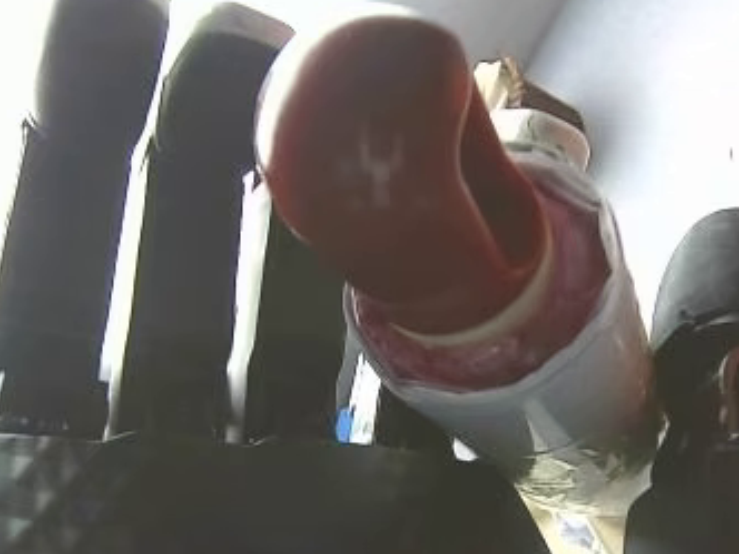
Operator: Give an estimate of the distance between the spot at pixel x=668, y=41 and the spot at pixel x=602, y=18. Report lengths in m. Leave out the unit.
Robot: 0.070
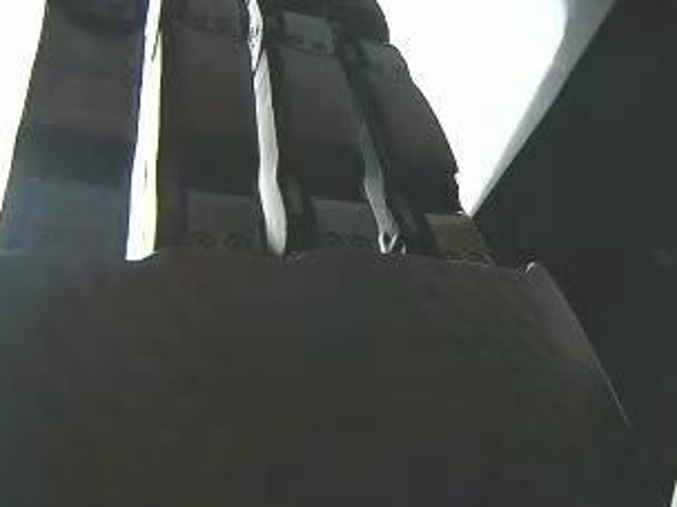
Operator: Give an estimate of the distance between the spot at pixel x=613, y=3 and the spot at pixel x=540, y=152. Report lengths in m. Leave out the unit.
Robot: 0.151
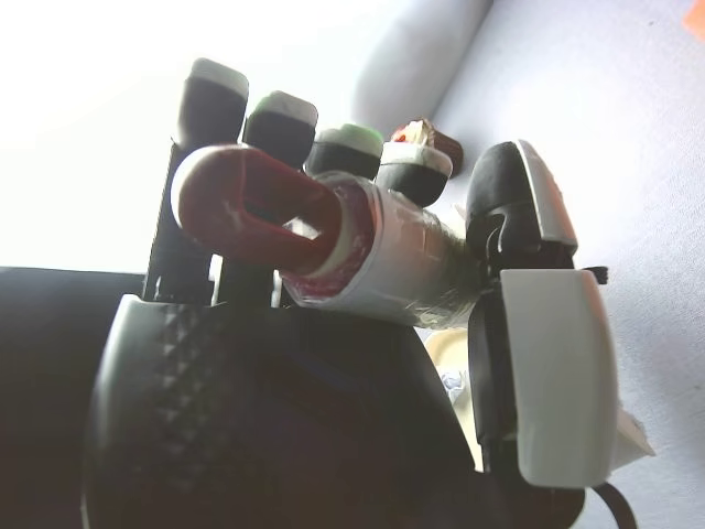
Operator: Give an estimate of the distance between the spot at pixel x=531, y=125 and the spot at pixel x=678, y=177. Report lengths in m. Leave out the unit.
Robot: 0.147
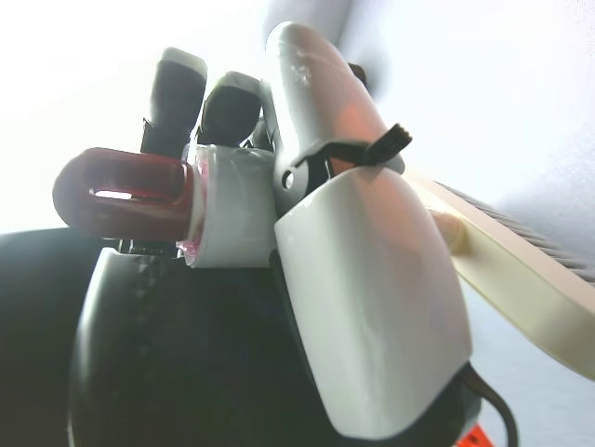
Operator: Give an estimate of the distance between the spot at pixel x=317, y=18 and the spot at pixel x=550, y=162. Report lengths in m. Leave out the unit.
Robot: 0.368
